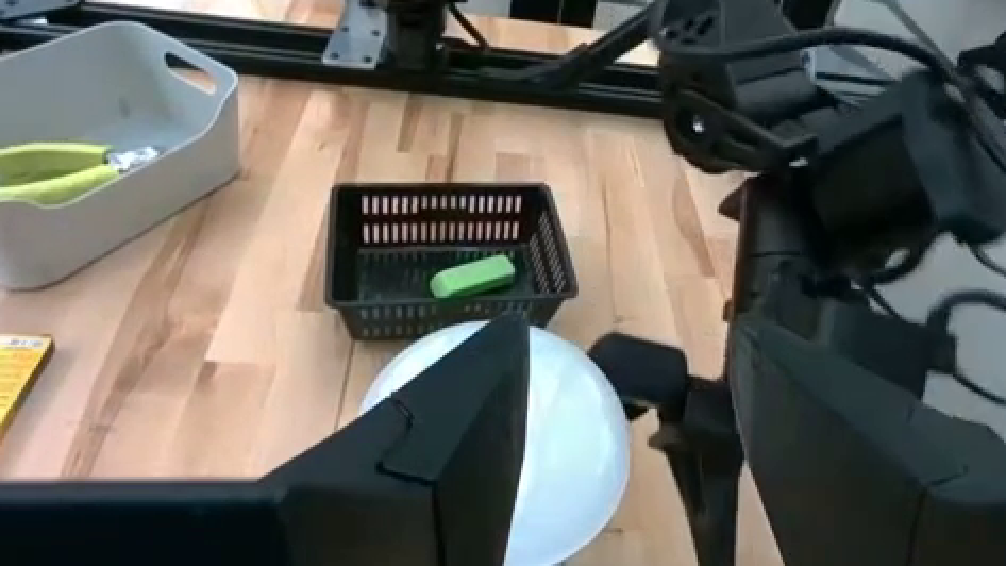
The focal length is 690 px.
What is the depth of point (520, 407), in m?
0.094
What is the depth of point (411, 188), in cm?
49.2
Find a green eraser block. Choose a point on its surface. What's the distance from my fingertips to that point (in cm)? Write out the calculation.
Where the fingertips would meet: pixel (631, 339), depth ≈ 11.0 cm
Green eraser block: pixel (483, 275), depth ≈ 47.6 cm
Ahead = object depth - fingertip depth = 47.6 - 11.0 = 36.6 cm
Right of the fingertips ≈ -6.8 cm
Down from the fingertips ≈ 2.0 cm
Straight-line distance = sqrt(ahead^2 + right^2 + down^2) = sqrt(36.6^2 + (-6.8)^2 + 2.0^2) = 37.3 cm
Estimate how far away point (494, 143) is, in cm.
63.1
